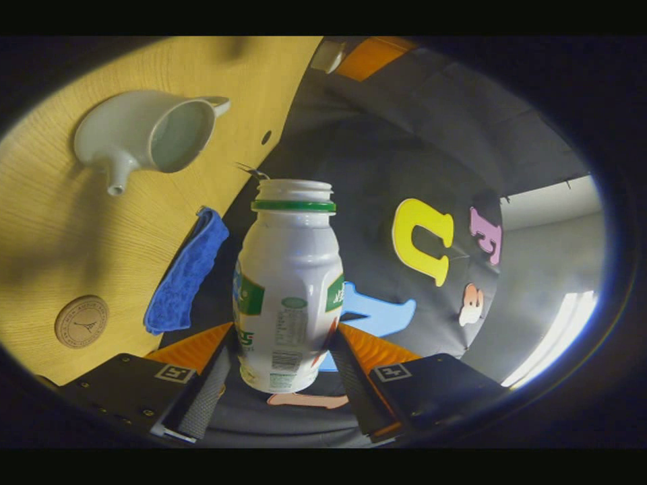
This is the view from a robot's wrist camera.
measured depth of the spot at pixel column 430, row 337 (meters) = 0.580
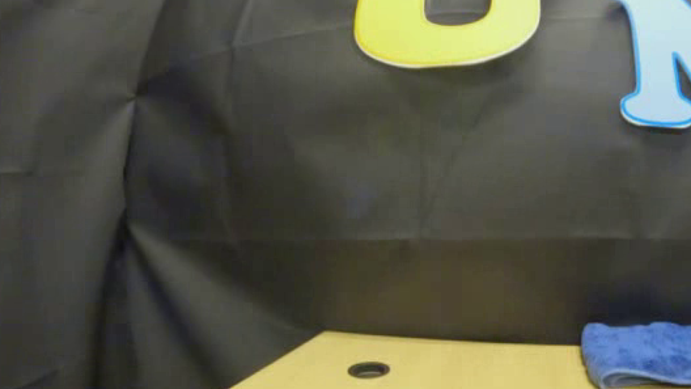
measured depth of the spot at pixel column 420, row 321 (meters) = 0.657
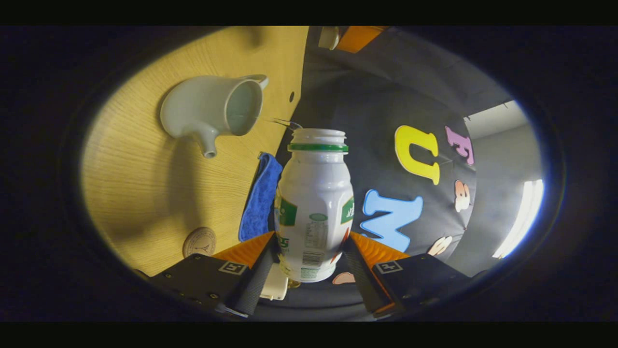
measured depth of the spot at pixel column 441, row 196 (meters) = 0.522
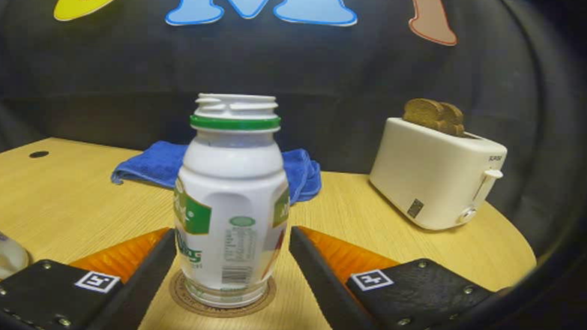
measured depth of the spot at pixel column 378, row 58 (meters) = 0.419
